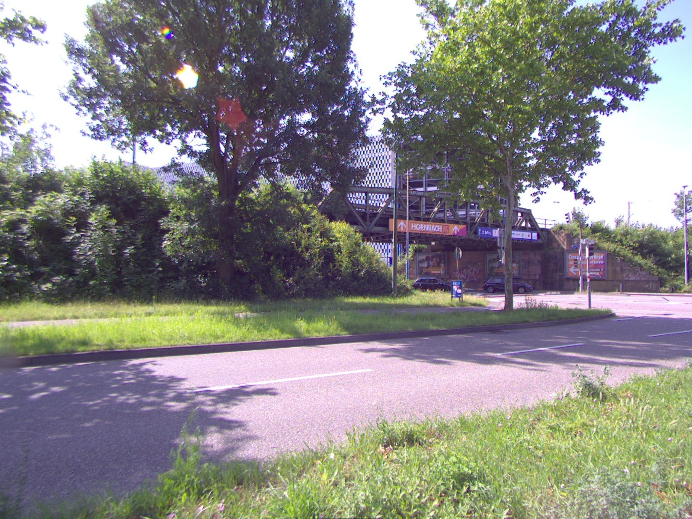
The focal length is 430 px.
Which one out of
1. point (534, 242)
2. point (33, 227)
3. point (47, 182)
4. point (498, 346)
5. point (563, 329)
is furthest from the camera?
point (534, 242)

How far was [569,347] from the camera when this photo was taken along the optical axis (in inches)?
346

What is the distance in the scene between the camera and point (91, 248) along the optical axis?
1895 cm

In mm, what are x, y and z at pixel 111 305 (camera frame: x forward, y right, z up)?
(15586, -8500, -1610)

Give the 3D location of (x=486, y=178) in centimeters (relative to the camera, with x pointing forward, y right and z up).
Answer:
(1855, 614, 341)

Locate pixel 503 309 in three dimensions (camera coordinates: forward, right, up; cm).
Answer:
(1584, 589, -178)

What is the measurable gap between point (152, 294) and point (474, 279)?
3863 cm

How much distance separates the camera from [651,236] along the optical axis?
151ft

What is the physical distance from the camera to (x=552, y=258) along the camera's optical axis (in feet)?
152

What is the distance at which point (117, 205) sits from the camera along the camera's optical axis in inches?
912

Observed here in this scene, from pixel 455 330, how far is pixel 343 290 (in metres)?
12.7

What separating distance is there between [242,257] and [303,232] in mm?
4273

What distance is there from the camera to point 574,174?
1890cm

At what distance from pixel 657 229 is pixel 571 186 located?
4319 cm

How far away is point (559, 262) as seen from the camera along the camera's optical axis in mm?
45955

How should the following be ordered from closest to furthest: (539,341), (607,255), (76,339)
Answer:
(76,339), (539,341), (607,255)

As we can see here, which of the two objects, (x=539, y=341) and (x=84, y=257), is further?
(x=84, y=257)

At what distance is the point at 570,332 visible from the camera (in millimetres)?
11468

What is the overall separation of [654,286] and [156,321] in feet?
156

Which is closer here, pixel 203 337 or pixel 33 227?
pixel 203 337

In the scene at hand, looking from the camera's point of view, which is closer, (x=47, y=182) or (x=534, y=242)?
(x=47, y=182)

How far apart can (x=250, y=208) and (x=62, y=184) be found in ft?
33.8

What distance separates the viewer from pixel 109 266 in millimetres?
19490
